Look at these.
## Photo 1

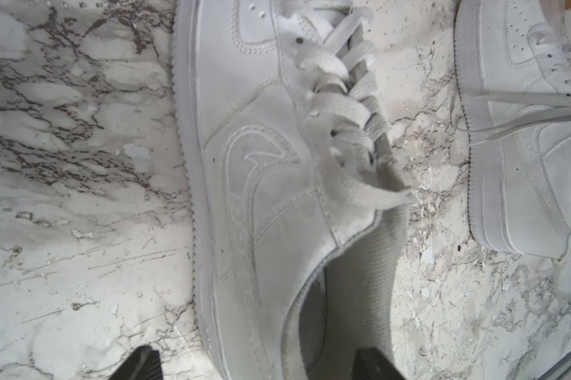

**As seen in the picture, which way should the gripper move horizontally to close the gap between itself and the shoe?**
right

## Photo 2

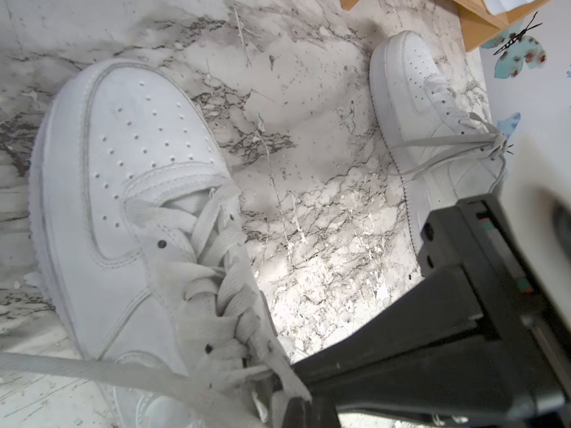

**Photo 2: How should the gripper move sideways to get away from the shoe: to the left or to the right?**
right

